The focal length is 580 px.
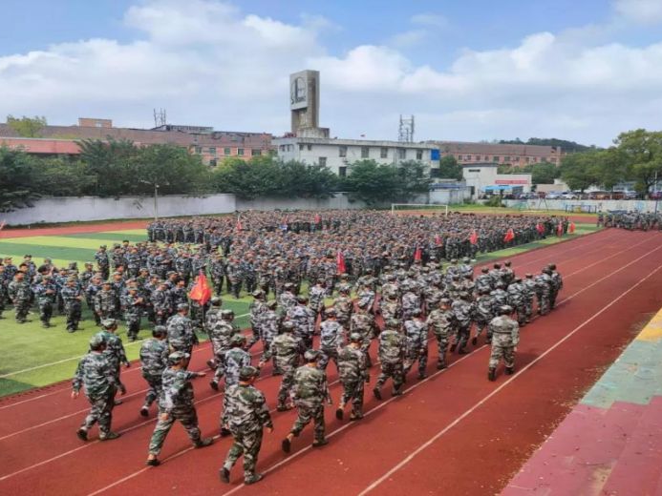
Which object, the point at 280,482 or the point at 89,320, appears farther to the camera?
the point at 89,320

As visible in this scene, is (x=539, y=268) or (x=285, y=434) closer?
(x=285, y=434)

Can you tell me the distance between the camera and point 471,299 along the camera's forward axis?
12906 millimetres

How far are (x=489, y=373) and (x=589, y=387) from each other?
1776 millimetres

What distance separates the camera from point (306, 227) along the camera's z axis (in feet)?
127

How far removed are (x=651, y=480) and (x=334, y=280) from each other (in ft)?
44.9

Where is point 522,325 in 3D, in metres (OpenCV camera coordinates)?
(4.94, 2.01, 14.87)

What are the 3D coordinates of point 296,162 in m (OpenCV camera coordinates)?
(-3.90, -9.76, 66.39)

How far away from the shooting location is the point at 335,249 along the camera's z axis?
22.2 meters

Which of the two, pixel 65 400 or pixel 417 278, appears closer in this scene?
pixel 65 400

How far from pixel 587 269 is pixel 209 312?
1881cm

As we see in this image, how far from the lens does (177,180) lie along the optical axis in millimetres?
56707

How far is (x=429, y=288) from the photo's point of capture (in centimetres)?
1433

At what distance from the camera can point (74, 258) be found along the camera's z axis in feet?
96.2

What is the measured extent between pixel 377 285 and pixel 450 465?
1246 cm

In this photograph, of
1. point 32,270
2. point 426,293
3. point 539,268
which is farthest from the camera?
point 539,268

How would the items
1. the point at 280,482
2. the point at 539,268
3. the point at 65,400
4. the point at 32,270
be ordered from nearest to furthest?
1. the point at 280,482
2. the point at 65,400
3. the point at 32,270
4. the point at 539,268

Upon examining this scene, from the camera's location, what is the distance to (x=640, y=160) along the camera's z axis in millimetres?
60264

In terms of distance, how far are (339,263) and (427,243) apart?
7747 millimetres

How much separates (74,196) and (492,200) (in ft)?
154

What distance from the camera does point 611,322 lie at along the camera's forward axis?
50.3 feet

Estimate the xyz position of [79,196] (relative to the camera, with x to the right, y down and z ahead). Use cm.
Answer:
(-2149, -438, 5037)

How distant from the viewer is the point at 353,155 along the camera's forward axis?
77693 millimetres
